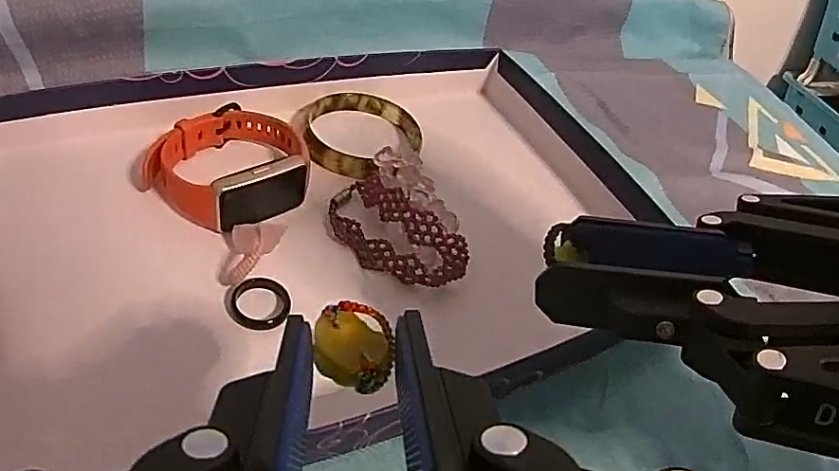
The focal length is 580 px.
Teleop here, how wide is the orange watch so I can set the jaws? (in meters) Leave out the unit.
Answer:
0.069
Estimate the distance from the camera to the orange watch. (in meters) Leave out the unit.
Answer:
0.233
